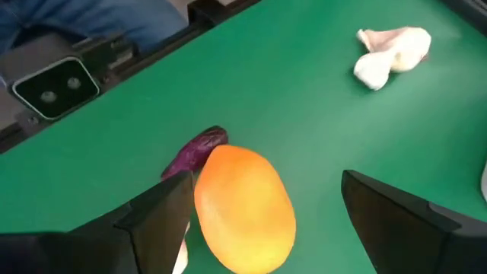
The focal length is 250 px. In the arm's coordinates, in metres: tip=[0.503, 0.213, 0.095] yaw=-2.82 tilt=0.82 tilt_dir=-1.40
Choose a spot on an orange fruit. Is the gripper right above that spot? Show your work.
Orange fruit: at (245, 208)
Where the gripper would land: (254, 193)
Gap right in the image ≈ -0.005 m
Gap up in the image ≈ -0.009 m
Image right, in the arm's axes = (cos(yaw), sin(yaw)) = (cos(-2.82), sin(-2.82)) = (-0.949, -0.316)
Image up, in the arm's axes = (-sin(yaw), cos(yaw)) = (0.316, -0.949)
Move = gap right × image right + gap up × image up = -0.005 × (-0.949, -0.316) + (-0.009) × (0.316, -0.949) = (0.002, 0.010) m
New position = tip + move = (0.503, 0.213) + (0.002, 0.010) = (0.505, 0.223) m
Distance to move = √(0.002² + 0.010²) = 0.010 m
Lined up (within 0.02 m)? 0.010 < 0.02, so yes
